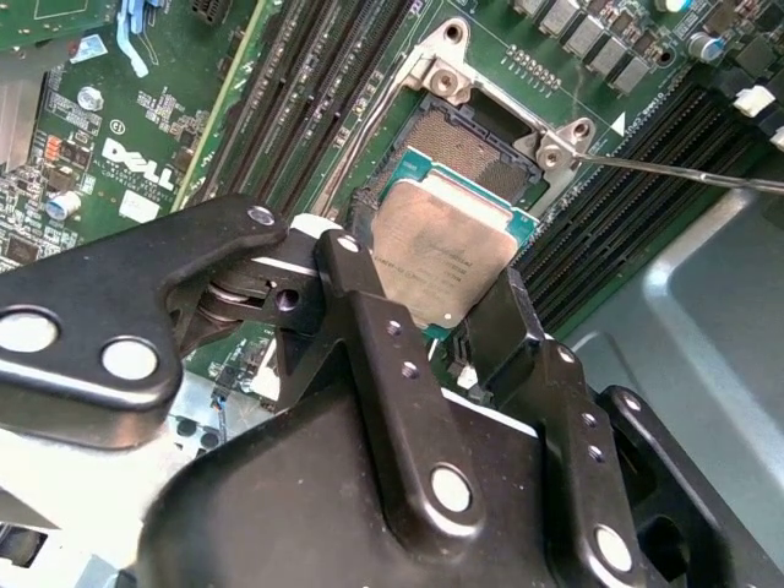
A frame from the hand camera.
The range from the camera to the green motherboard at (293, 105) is 6.4 inches.
